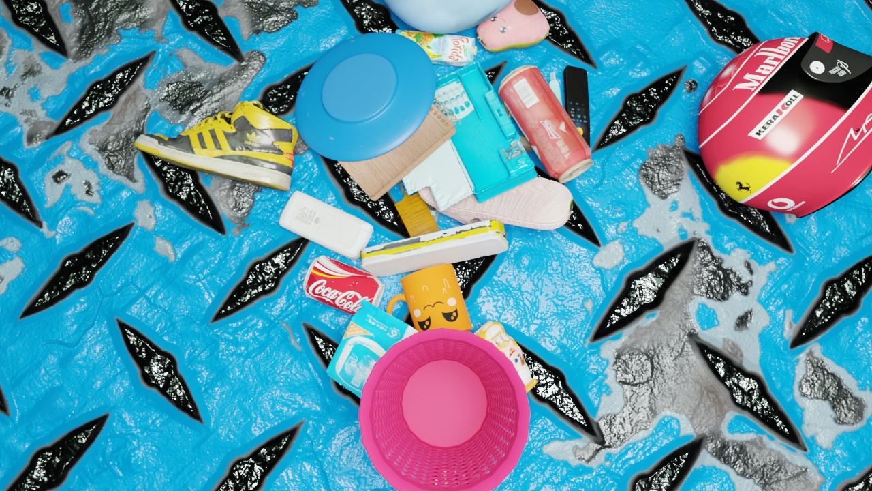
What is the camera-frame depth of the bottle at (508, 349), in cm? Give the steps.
Edge pixels: (483, 324), (536, 384)
True size parallel to the image plane ≈ 11.1 cm
Size in the image = √((536 - 483)² + (384 - 324)²) = 80 px
Focal length ≈ 630 px
Distance from the camera = focal length · true size / size in the image = 630 · 11.1 / 80 = 87.4 cm
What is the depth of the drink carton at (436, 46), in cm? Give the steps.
Edge pixels: (396, 33), (474, 41)
True size parallel to the image plane ≈ 12.2 cm
Size in the image = √((474 - 396)² + (41 - 33)²) = 78 px
Distance from the camera = focal length · true size / size in the image = 630 · 12.2 / 78 = 98.5 cm
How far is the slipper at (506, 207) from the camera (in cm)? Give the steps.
Edge pixels: (418, 192), (571, 206)
True size parallel to the image plane ≈ 22.4 cm
Size in the image = √((571 - 418)² + (206 - 192)²) = 154 px
Distance from the camera = focal length · true size / size in the image = 630 · 22.4 / 154 = 91.6 cm
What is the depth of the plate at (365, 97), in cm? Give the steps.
Edge pixels: (296, 97), (434, 97)
True size parallel to the image plane ≈ 20.3 cm
Size in the image = 434 - 296 = 138 px
Distance from the camera = focal length · true size / size in the image = 630 · 20.3 / 138 = 92.7 cm
